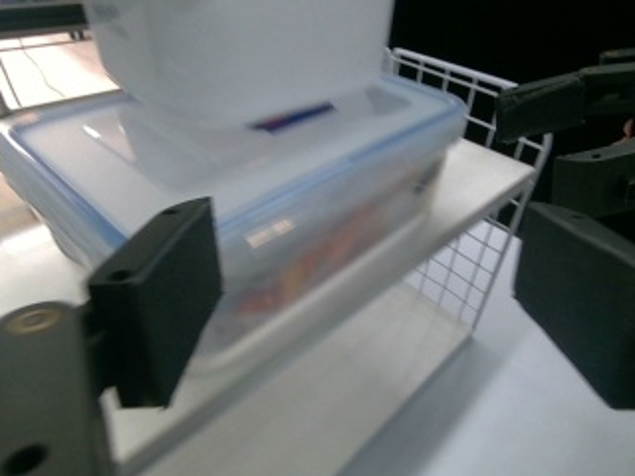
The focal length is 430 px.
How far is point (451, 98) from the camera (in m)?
0.234
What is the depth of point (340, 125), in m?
0.196
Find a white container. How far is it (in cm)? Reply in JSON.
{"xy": [229, 62], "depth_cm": 15.3}
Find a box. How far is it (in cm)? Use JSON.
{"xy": [316, 177], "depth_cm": 16.1}
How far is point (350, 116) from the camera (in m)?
0.205
